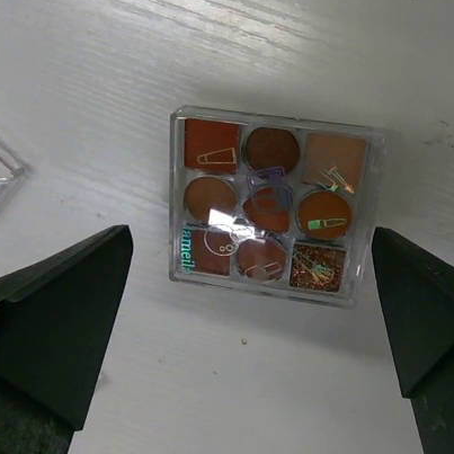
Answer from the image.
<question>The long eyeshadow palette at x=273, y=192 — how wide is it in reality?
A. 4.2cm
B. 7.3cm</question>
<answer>B</answer>
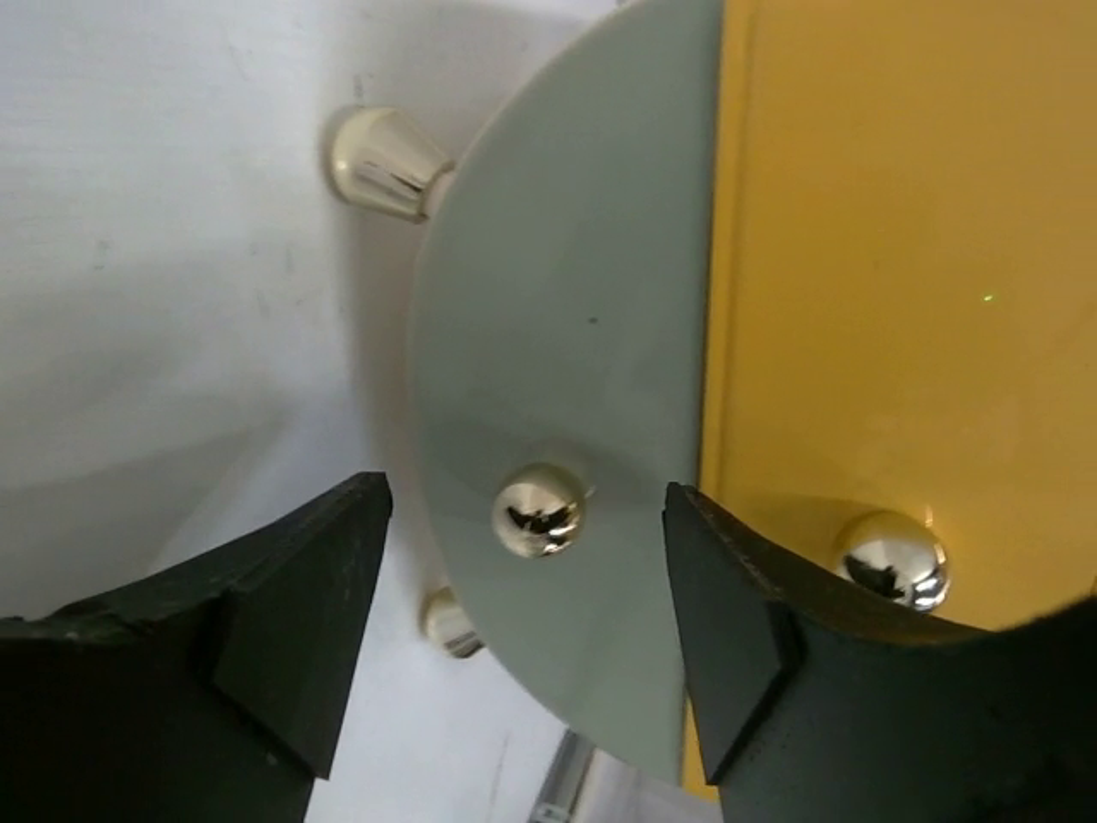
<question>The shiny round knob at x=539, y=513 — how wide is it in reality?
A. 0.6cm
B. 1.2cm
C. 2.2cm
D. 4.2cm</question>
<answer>C</answer>
